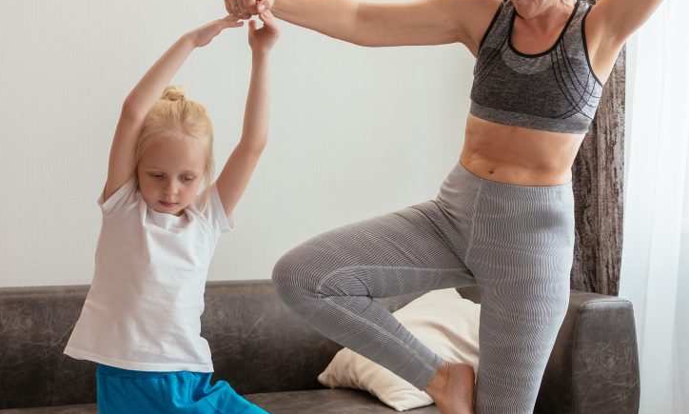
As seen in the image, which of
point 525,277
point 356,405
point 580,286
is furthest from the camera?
point 580,286

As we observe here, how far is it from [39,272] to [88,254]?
0.17 m

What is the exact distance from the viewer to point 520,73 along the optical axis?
1778 mm

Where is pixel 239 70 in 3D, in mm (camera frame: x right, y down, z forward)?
(-372, -483, 3263)

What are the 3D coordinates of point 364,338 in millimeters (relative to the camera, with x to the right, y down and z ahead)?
(38, 257, 1798)

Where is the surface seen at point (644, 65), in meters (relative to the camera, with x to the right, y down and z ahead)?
(0.97, -0.46, 2.93)

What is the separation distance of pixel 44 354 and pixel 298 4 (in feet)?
4.78

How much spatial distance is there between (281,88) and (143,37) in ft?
1.73

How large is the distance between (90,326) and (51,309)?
1061 millimetres

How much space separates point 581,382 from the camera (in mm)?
2569

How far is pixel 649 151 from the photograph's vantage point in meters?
2.91

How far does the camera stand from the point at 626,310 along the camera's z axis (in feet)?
8.63

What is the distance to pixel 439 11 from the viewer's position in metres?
1.91

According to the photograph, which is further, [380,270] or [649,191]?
[649,191]

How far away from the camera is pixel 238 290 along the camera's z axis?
2968 millimetres

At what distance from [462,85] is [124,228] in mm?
2132

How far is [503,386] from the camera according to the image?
1.81m

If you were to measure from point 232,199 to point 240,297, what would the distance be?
1.04m

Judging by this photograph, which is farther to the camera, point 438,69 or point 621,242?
point 438,69

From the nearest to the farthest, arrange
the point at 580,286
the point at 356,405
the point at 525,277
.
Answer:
the point at 525,277 → the point at 356,405 → the point at 580,286

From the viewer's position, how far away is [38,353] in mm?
2723

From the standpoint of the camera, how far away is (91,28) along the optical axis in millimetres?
3070
